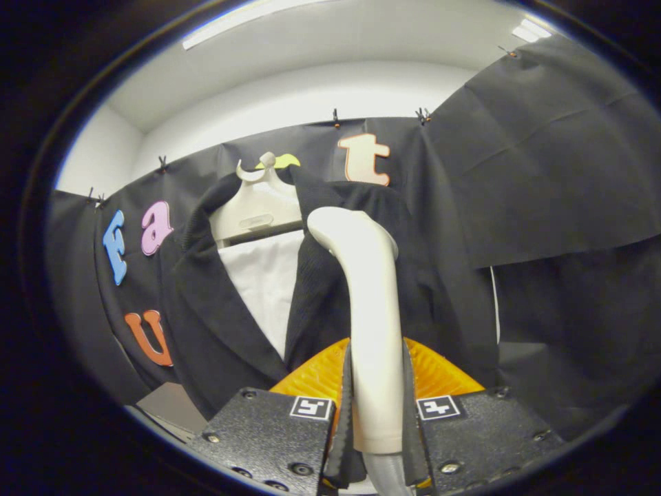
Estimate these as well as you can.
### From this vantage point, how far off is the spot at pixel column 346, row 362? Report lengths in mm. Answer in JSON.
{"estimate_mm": 103}

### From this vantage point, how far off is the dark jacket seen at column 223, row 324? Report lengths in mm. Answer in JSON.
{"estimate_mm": 210}

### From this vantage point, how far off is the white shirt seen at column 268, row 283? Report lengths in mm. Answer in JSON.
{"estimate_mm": 235}

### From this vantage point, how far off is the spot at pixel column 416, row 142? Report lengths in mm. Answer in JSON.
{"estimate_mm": 838}

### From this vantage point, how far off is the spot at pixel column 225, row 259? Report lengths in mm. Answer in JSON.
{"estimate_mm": 242}

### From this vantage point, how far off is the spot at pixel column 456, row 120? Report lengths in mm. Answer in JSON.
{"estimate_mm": 588}

